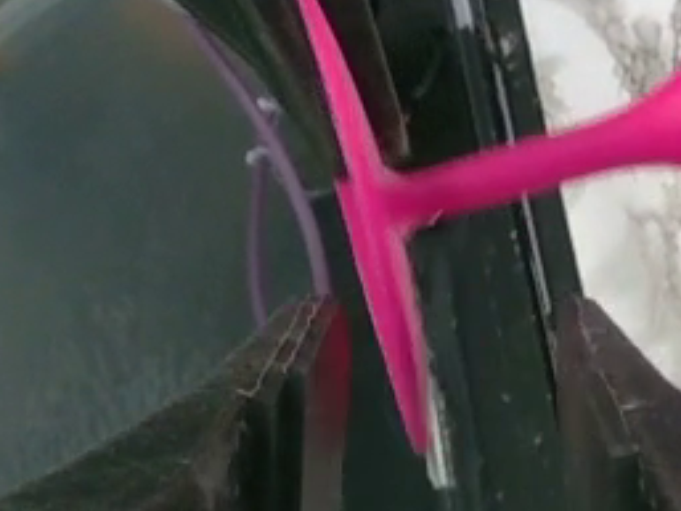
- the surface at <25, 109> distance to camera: 86.0 cm
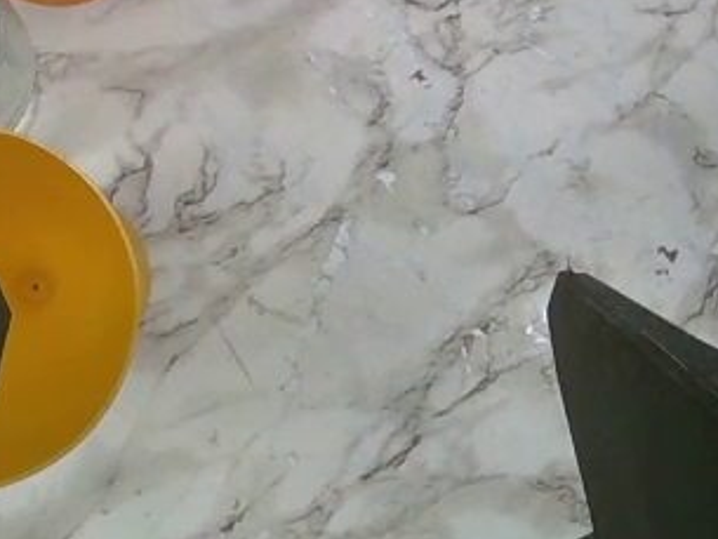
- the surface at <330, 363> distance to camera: 39.3 cm
